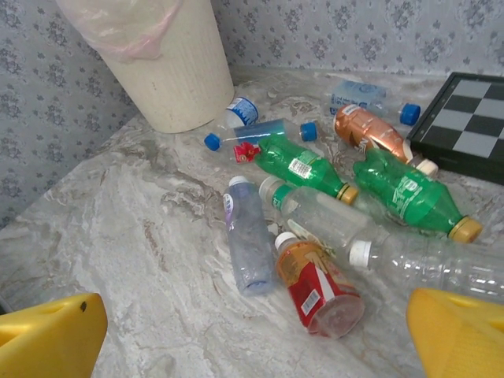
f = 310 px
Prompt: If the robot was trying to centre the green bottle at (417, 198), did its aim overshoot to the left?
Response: yes

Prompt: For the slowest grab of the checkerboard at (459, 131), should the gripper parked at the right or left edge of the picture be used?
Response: left

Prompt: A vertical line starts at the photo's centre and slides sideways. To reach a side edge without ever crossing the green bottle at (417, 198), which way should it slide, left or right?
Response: left

